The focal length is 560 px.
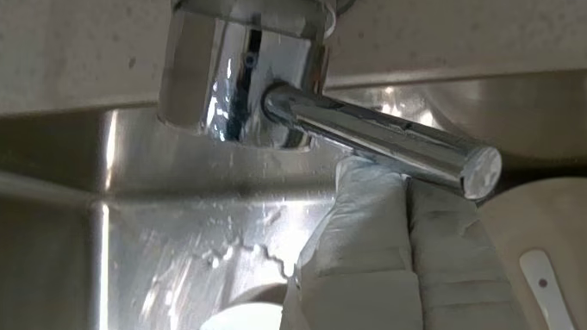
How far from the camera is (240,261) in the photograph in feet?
1.43

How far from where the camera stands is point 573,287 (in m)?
0.36

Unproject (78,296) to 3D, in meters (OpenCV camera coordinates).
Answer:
(-0.172, 0.106, 0.456)

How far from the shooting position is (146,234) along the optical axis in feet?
1.53

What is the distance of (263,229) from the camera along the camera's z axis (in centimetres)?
43.7

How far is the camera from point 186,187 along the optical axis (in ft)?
1.47

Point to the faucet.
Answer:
(246, 71)

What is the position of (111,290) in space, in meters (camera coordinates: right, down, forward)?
(-0.151, 0.105, 0.472)

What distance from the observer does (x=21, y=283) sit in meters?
0.41

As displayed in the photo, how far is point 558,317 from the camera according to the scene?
0.36 metres

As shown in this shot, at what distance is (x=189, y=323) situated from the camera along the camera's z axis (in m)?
0.44
